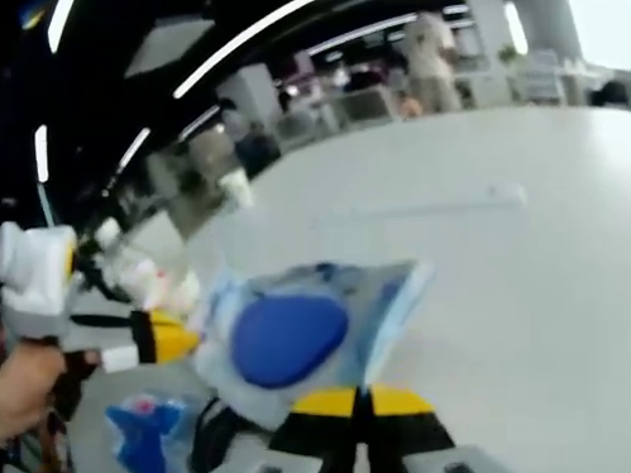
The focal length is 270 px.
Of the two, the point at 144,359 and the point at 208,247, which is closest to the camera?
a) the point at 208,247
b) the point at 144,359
b)
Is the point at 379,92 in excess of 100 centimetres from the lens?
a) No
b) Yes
b)
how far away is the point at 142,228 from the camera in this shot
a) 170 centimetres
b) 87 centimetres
a)
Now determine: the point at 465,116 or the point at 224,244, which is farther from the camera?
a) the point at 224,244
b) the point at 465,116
b)
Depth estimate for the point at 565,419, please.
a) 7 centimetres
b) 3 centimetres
a)
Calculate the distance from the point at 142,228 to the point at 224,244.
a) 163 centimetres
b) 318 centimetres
a)
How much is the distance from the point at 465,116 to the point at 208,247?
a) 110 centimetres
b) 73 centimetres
b)
